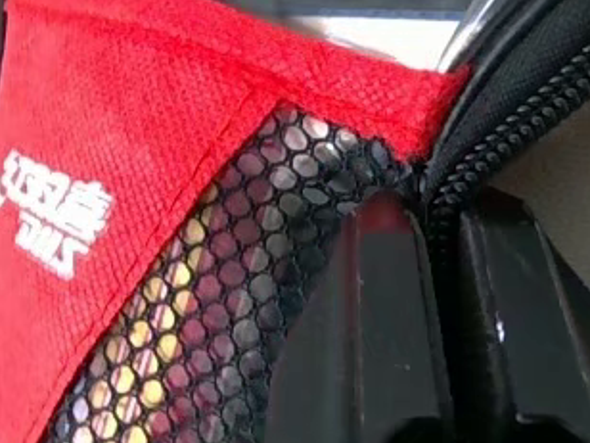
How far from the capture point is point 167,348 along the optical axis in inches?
4.29

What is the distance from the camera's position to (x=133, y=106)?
12.0 cm

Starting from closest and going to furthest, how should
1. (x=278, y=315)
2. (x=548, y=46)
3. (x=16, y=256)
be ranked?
(x=548, y=46) < (x=278, y=315) < (x=16, y=256)

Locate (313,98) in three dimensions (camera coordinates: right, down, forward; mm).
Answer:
(2, -16, 97)

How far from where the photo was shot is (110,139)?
0.122 meters

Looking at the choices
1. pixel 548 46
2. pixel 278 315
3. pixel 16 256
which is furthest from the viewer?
pixel 16 256

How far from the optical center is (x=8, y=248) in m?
0.139

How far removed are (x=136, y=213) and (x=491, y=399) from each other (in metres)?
0.067

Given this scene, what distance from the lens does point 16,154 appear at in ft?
0.462

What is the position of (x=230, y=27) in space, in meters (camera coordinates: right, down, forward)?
(-0.009, -0.028, 0.109)

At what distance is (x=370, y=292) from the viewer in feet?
0.229

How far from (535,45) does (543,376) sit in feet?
0.108

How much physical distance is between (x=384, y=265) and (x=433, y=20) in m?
0.042

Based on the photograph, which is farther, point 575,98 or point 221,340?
point 221,340

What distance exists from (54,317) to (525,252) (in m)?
0.081

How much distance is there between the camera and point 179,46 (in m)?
0.115

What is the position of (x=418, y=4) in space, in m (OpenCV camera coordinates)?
(0.017, -0.030, 0.101)

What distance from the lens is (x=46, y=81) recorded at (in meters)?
0.137

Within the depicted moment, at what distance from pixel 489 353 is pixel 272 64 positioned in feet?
0.173

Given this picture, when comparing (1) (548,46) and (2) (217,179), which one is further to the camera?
(2) (217,179)

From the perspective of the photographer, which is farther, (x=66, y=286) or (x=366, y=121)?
(x=66, y=286)

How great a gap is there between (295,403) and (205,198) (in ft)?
0.159

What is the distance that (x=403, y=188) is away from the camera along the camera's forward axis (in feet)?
0.288
